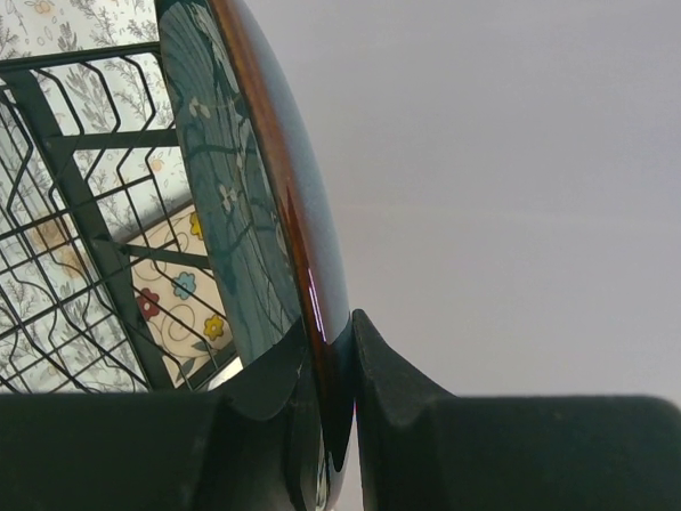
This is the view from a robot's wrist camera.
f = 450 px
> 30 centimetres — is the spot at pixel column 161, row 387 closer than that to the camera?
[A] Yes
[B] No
B
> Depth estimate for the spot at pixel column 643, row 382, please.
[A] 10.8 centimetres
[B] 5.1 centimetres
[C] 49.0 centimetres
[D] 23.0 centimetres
C
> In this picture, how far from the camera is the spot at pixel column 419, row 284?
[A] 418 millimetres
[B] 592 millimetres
B
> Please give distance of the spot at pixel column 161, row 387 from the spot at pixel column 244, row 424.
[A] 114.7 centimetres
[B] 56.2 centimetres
B
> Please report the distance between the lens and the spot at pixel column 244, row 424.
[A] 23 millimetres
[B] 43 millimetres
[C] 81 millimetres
B
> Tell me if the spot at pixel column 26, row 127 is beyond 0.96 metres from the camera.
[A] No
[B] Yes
A
